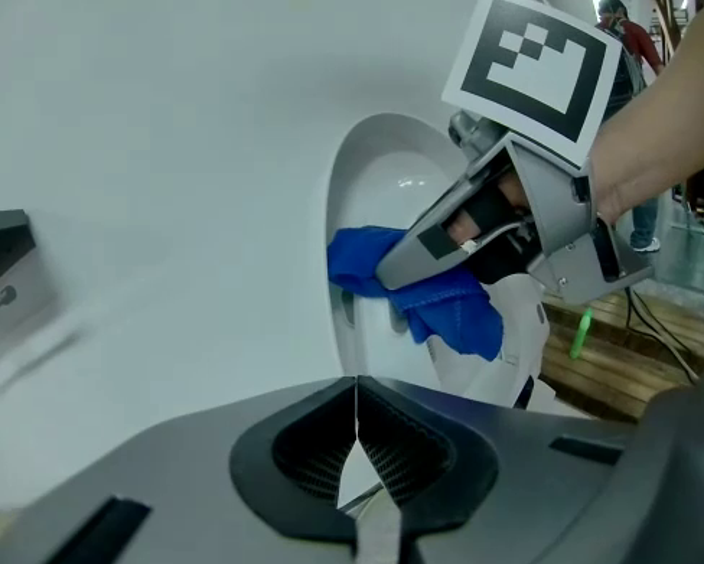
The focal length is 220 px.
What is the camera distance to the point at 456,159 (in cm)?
29.2

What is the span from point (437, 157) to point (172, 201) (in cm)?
37.1

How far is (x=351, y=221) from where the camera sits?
0.23 metres

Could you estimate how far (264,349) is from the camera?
0.24 metres

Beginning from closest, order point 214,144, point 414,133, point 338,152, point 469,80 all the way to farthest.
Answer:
point 469,80, point 338,152, point 214,144, point 414,133

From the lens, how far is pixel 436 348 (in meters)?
0.31

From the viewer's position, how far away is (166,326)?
20.4cm

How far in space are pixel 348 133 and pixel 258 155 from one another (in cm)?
12.3

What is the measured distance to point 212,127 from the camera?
0.667ft

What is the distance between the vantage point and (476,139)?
0.283 feet

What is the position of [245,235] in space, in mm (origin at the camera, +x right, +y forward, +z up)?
(-121, 232, 52)

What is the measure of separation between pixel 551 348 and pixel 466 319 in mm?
1093

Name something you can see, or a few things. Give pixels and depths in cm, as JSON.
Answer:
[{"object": "cloth", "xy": [445, 300], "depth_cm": 15.0}]

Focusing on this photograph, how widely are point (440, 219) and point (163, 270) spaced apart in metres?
0.28

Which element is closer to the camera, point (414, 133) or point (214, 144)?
point (214, 144)

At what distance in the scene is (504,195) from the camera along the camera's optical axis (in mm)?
89

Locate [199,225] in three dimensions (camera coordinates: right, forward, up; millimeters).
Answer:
(-178, 221, 63)

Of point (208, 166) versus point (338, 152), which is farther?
point (208, 166)
